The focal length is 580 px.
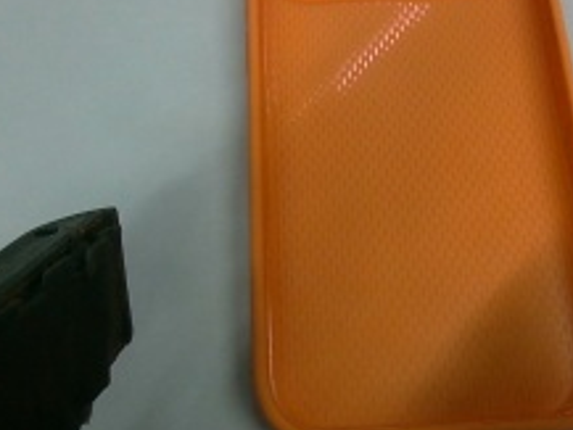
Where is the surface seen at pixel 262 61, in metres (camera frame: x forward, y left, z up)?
(0.142, 0.005, 0.038)

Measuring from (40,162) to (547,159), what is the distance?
0.12 m

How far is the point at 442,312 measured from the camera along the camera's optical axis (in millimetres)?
120

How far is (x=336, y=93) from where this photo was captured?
0.14m

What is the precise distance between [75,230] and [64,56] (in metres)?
0.09

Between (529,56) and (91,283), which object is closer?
(91,283)

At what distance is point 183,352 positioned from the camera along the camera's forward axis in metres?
0.12

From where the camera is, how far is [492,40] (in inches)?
5.50

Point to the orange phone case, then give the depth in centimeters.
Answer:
(418, 183), 13.0 centimeters

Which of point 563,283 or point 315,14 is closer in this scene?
point 563,283

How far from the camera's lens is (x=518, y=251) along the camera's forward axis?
123 mm

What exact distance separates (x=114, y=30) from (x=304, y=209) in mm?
71

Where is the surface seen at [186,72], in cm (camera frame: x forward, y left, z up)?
(14.8, 2.5, 3.6)

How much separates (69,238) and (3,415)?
2.3cm

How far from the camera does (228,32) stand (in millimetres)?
150

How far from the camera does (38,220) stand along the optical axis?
0.14 metres

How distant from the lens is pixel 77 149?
14.4 cm

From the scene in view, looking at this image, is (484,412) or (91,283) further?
(484,412)
